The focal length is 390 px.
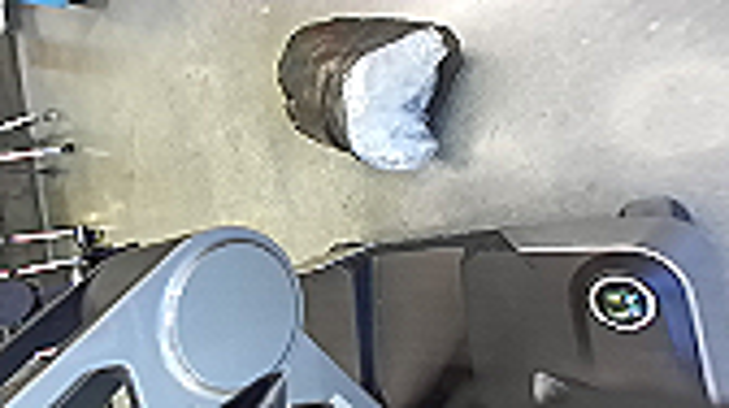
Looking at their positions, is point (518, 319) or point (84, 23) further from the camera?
point (84, 23)

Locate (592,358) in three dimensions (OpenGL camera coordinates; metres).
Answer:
(0.234, -0.158, -0.400)

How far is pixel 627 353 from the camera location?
38.0cm

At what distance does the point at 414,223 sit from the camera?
854 millimetres

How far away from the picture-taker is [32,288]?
0.51 metres

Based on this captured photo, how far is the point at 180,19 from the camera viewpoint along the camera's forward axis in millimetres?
1439

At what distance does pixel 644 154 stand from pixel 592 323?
0.34 m

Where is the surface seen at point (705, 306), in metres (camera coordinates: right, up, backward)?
(0.318, -0.096, -0.364)

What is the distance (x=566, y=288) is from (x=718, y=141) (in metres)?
0.35

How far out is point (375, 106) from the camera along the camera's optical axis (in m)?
0.66

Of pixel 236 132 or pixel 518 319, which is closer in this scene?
pixel 518 319

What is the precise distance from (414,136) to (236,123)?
0.75 metres

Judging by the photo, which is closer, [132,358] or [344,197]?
[132,358]

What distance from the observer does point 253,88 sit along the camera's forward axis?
1186 millimetres

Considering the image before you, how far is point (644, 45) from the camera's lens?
58.8 centimetres

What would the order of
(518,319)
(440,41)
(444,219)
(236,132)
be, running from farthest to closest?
(236,132)
(444,219)
(440,41)
(518,319)

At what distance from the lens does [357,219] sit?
95.6cm

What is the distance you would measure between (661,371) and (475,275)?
19.9 cm

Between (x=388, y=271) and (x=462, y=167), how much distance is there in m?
0.27

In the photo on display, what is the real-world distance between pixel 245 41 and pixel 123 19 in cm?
96.9

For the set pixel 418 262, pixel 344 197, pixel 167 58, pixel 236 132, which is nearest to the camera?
pixel 418 262

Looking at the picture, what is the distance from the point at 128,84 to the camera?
5.847ft

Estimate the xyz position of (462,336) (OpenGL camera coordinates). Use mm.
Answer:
(137, -185, -545)
